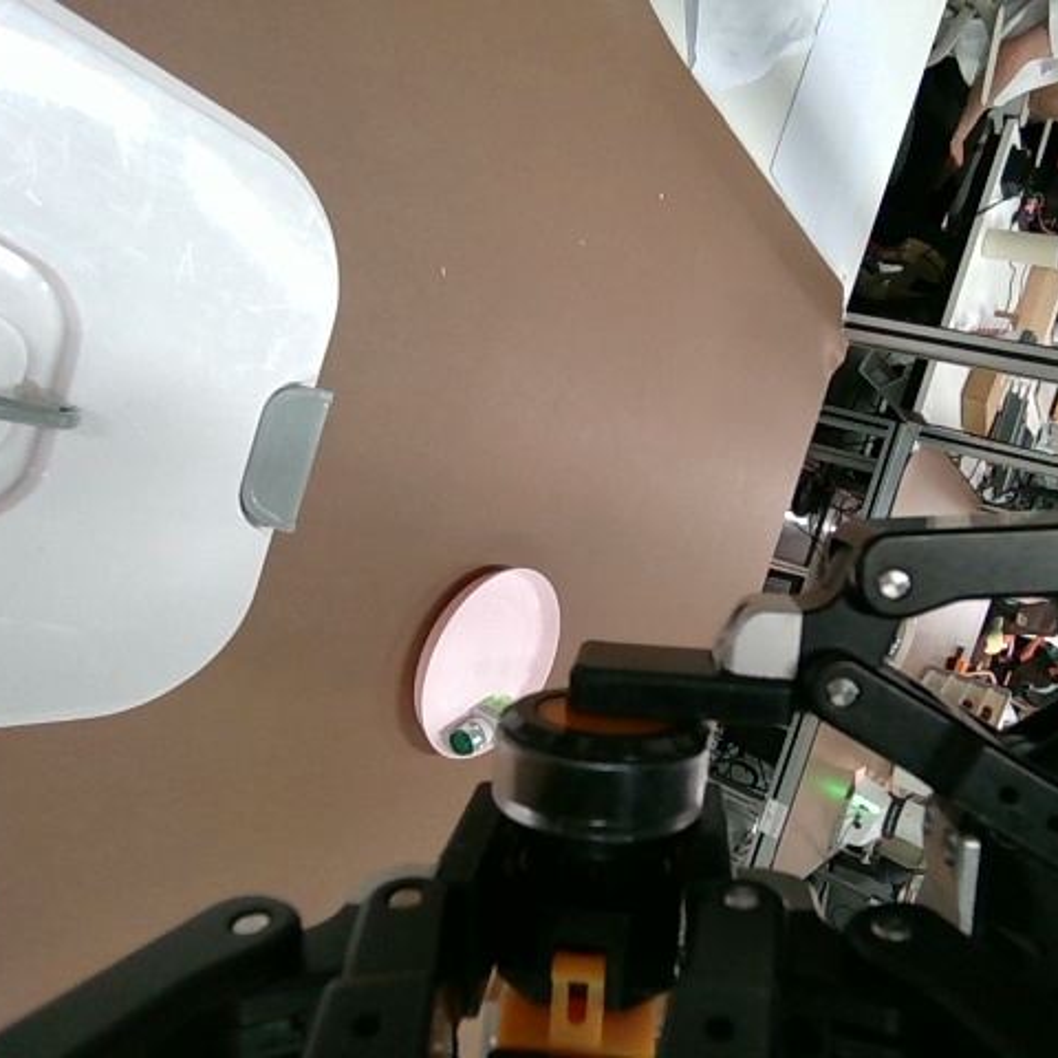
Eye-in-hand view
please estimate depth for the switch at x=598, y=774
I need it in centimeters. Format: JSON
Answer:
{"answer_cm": 12.8}
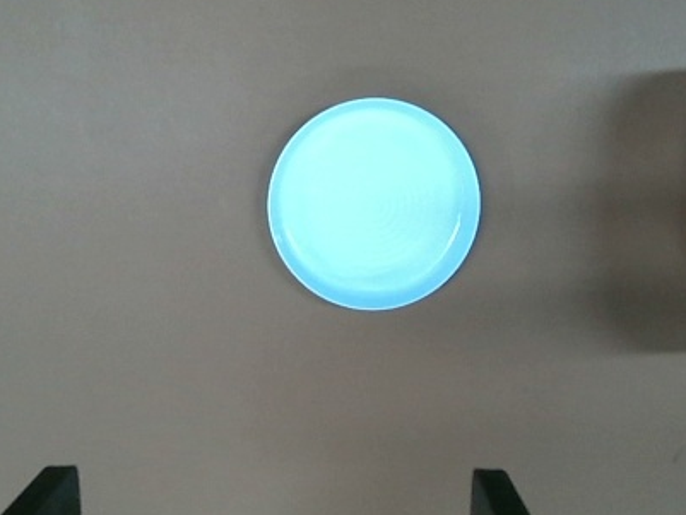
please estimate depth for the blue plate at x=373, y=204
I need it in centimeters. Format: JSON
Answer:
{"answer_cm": 59.2}
